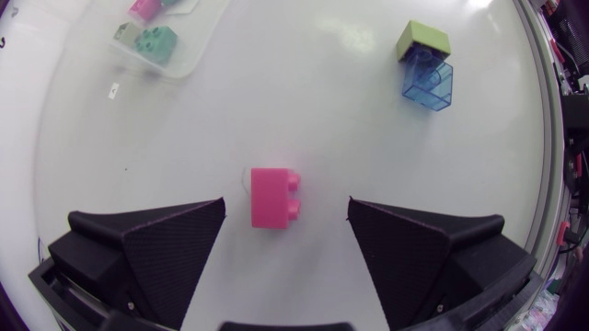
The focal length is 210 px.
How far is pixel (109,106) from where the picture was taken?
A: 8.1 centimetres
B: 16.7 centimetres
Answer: B
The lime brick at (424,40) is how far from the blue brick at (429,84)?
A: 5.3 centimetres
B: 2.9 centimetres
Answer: B
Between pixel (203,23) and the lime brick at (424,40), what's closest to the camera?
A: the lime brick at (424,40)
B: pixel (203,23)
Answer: A
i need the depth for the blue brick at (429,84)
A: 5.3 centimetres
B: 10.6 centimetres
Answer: B
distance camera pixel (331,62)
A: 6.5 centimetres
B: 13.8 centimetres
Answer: B
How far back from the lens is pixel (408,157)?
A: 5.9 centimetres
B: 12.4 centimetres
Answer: B
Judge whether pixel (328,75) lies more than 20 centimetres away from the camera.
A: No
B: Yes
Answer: A
